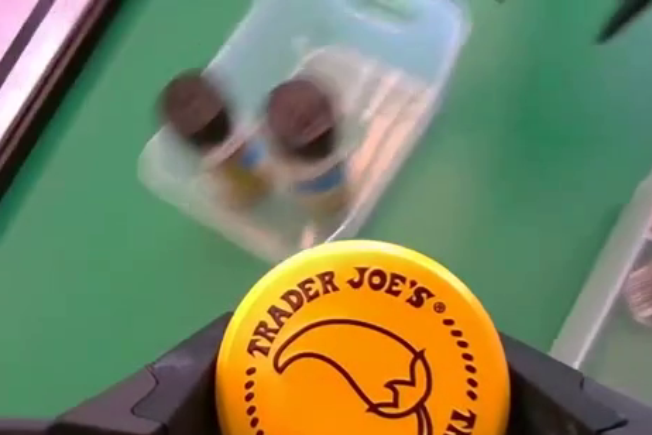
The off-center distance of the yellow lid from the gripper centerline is 1 mm right.
